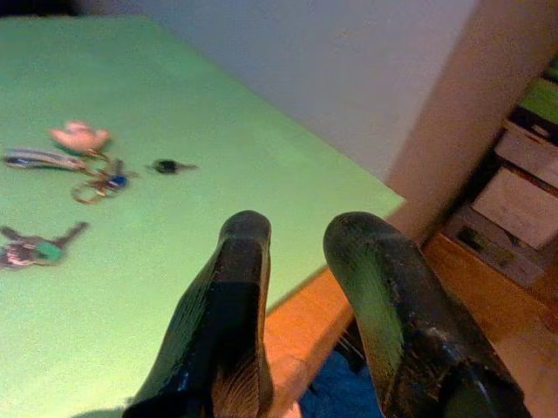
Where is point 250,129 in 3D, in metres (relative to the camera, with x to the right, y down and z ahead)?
(-0.035, -0.096, 0.434)

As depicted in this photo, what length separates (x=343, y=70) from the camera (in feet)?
1.26

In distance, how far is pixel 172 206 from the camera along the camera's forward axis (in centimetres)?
31.6

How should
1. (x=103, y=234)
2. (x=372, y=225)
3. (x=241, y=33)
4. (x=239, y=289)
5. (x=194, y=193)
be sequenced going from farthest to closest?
(x=241, y=33)
(x=194, y=193)
(x=103, y=234)
(x=372, y=225)
(x=239, y=289)

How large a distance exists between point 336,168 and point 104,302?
0.27 m

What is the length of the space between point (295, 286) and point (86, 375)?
152 mm

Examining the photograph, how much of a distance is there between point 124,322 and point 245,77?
376 millimetres

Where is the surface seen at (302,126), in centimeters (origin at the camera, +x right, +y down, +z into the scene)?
(3.1, -10.5, 46.1)

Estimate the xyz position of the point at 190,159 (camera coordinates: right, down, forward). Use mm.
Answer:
(-92, -49, 366)

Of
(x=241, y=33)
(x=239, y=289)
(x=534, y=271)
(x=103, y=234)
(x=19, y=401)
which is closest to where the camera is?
(x=239, y=289)

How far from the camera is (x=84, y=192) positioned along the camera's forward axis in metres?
0.31

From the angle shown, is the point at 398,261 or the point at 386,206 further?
the point at 386,206

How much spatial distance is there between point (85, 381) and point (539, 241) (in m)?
0.88

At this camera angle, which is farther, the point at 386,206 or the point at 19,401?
the point at 386,206

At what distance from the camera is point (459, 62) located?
319 mm

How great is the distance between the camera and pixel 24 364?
20.9cm

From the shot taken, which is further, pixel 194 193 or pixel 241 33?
pixel 241 33

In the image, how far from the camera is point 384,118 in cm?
37.3

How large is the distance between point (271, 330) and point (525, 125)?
2.260 feet

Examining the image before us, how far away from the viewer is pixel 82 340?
0.734 feet

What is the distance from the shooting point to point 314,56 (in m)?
0.40

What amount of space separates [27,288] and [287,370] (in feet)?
0.64

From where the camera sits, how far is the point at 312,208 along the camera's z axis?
35.3 centimetres
